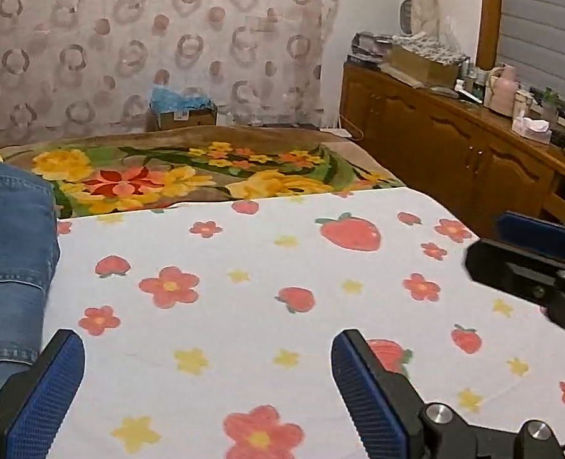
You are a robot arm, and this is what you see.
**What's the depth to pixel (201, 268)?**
~35.4 cm.

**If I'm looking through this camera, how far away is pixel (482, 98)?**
~161.6 cm.

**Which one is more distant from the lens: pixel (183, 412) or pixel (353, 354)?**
Pixel (183, 412).

